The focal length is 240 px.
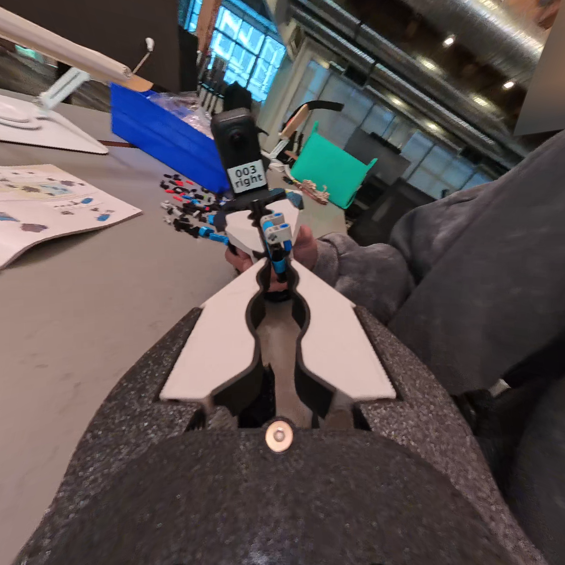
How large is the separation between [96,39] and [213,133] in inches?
11.00

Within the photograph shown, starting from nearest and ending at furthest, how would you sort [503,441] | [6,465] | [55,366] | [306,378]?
1. [306,378]
2. [6,465]
3. [55,366]
4. [503,441]

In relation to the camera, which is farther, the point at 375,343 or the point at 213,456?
the point at 375,343

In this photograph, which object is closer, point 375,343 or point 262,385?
point 375,343

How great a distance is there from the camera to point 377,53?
13.752 feet

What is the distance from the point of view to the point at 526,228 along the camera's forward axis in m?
0.235

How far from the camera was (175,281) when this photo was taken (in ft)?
0.886

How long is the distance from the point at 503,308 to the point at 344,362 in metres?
0.266

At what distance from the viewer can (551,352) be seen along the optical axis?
0.221 m

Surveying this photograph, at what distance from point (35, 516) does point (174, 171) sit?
571mm

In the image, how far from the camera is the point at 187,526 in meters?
0.040

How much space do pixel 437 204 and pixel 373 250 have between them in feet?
0.368

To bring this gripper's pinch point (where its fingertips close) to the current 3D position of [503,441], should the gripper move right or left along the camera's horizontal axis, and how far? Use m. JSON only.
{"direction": "right", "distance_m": 0.193}

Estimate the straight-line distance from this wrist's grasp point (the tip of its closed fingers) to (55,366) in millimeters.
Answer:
164

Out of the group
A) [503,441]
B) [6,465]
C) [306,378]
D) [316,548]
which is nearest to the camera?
[316,548]

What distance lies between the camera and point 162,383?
6.6 centimetres

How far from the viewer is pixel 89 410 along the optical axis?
0.146m

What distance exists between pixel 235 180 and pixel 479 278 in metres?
0.293

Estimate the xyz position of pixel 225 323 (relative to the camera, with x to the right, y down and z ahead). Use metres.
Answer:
(-0.021, 0.015, 0.086)

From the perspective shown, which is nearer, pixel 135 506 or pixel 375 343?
pixel 135 506

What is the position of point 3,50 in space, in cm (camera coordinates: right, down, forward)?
(-290.1, -241.2, 246.4)

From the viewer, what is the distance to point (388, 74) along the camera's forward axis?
456.7cm

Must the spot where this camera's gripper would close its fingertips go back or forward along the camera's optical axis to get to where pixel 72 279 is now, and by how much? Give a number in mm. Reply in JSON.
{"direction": "forward", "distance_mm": 55}

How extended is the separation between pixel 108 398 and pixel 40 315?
0.565ft

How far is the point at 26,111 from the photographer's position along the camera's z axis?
384 millimetres

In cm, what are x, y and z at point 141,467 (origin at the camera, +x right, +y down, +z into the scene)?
(-2.8, 3.6, 4.7)

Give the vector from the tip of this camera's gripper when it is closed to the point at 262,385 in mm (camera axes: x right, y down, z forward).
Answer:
(-19, 110, 66)
